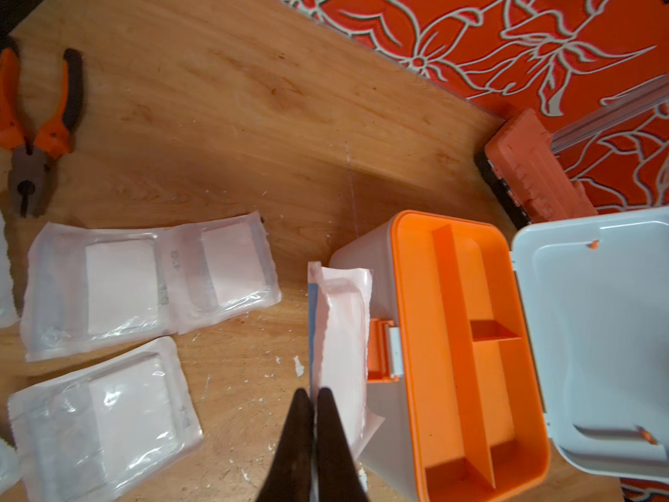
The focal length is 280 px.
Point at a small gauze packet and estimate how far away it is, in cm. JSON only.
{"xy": [116, 286], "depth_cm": 24.7}
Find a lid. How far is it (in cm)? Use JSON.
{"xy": [616, 274], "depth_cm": 28.6}
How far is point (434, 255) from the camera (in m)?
0.282
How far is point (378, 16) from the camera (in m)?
0.464
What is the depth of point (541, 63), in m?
0.533
